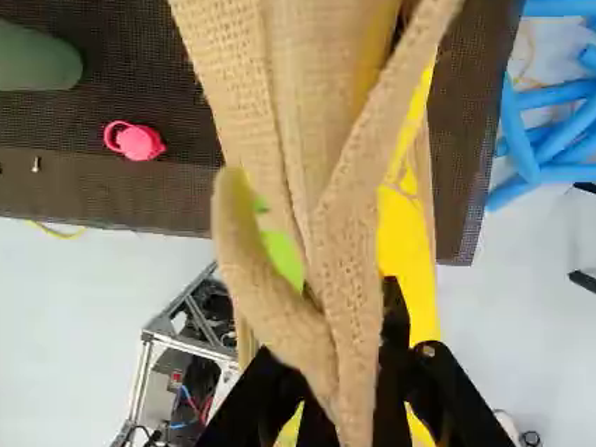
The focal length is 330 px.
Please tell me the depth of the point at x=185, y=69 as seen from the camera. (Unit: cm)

About 48.8 cm.

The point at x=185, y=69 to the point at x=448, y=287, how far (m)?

About 1.114 m.

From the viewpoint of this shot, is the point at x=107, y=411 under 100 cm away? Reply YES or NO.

NO.

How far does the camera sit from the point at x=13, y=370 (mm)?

About 1613 mm.

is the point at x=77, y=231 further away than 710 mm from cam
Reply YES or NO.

YES.

